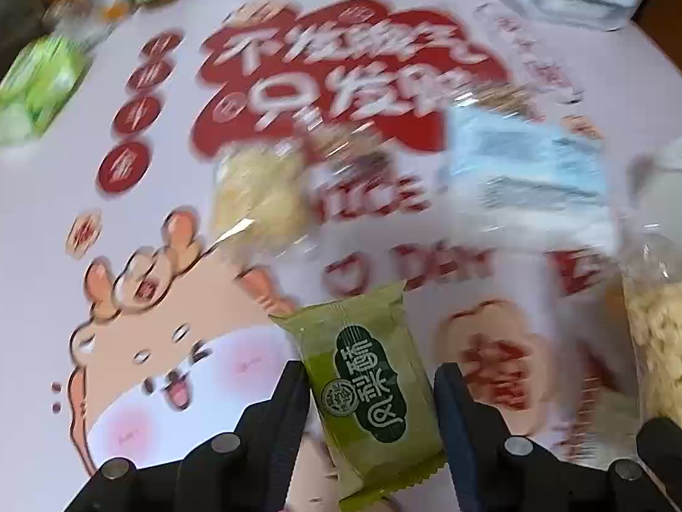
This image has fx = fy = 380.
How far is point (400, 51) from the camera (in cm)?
34.8
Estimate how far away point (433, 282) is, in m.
0.246
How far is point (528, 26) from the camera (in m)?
0.412
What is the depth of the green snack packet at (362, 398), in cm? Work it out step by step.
Physical span ≈ 3.3 cm
Endpoints: (318, 413), (426, 377)
Span in pixels = √((426 - 318)² + (413 - 377)²) = 114 px
Depth = focal length · physical span / span in pixels = 380 · 3.3 / 114 = 11.0 cm
